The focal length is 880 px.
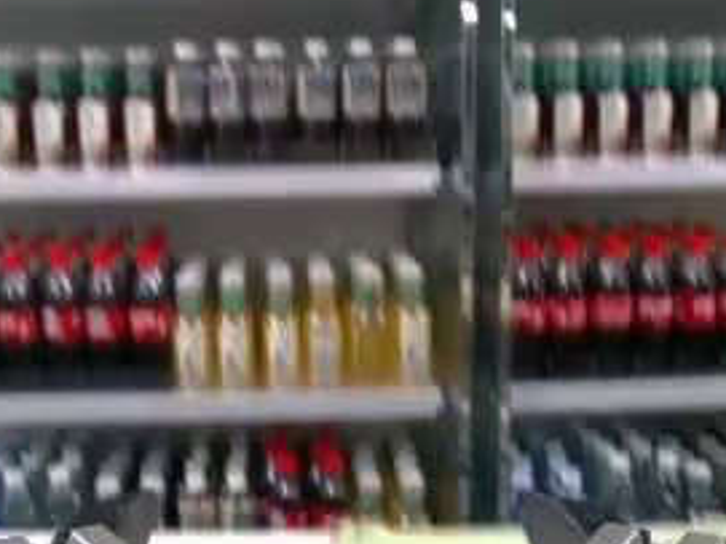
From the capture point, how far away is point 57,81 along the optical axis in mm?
1055

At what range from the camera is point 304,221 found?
1.387 metres

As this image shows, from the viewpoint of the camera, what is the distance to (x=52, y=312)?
1.073m

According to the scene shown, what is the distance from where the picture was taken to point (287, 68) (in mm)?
1095

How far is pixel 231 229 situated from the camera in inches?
54.18

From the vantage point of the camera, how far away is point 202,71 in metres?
1.072
